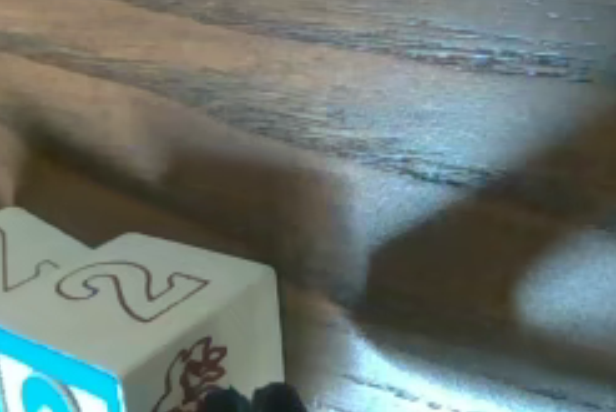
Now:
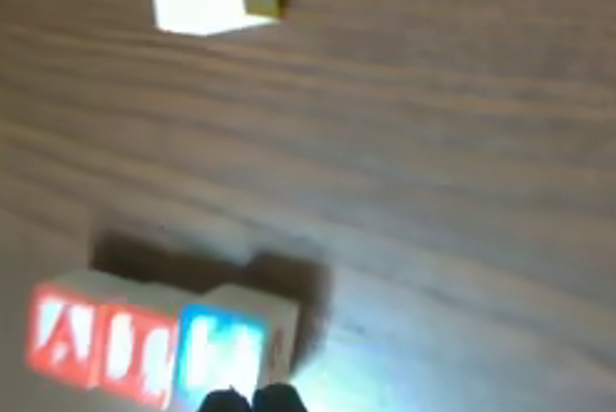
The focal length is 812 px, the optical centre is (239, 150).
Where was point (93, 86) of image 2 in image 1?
out of view
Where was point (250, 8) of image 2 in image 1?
out of view
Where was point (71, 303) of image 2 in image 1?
out of view
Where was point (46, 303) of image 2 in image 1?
out of view
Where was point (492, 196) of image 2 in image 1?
out of view
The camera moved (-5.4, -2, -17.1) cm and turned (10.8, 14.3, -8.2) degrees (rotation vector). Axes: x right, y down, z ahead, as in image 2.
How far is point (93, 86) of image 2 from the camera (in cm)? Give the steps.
Same point in image 1: out of view, so can't triangulate
Depth ≈ 30.9 cm
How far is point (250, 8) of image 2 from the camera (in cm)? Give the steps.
Same point in image 1: out of view, so can't triangulate
Depth ≈ 25.2 cm
